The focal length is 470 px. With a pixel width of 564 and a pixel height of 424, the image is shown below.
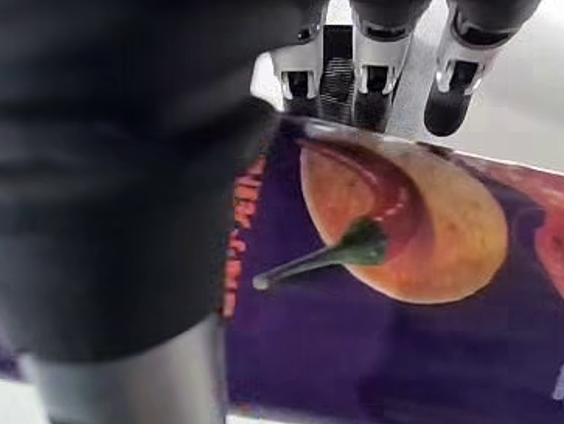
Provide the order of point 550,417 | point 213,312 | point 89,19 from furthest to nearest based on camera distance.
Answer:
1. point 550,417
2. point 213,312
3. point 89,19

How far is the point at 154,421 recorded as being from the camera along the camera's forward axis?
6.2 cm

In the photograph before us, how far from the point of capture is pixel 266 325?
85 mm

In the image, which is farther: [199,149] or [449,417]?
[449,417]

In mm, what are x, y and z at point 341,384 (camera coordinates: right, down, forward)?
(11, 32, 86)

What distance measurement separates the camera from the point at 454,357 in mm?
84

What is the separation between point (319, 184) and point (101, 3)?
0.189 ft

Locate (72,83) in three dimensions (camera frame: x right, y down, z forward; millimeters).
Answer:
(-18, -11, 42)

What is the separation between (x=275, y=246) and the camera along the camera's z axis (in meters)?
0.09

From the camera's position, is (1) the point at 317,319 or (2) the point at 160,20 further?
(1) the point at 317,319

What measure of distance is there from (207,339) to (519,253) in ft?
0.20

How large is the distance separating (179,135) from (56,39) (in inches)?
0.52

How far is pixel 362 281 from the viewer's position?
86mm

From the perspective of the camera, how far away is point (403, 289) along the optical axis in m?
0.09

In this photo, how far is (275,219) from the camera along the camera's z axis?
0.09 meters

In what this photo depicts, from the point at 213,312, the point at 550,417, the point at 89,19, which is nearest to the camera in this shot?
the point at 89,19

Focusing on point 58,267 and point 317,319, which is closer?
point 58,267

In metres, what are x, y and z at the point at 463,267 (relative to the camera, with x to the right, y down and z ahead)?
(0.034, 0.011, 0.087)

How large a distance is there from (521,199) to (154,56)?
0.08m

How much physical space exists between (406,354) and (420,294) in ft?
0.04

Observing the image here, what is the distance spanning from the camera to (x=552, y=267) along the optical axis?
88 millimetres

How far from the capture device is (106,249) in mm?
50
